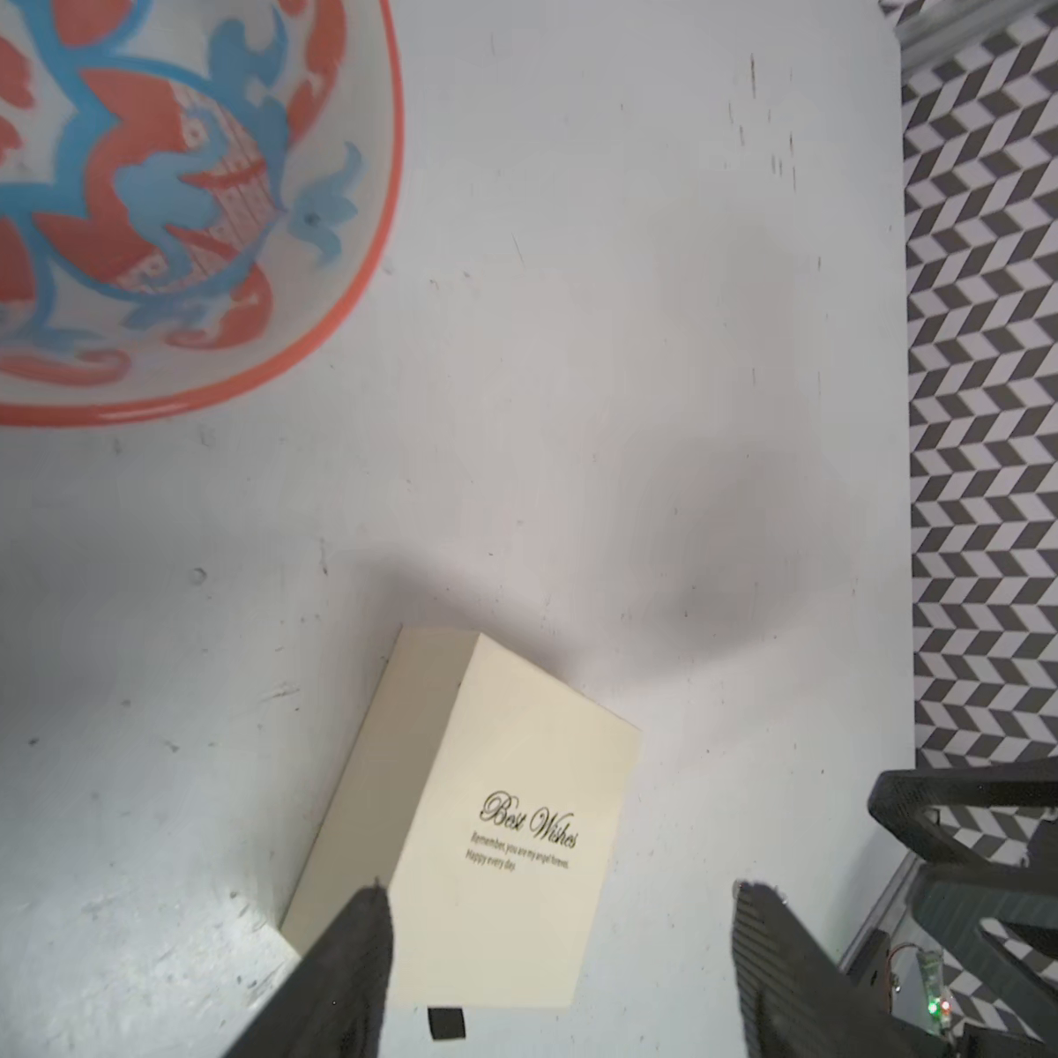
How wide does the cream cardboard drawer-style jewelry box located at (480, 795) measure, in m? 0.085
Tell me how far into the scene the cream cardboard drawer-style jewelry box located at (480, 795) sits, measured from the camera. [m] 0.151
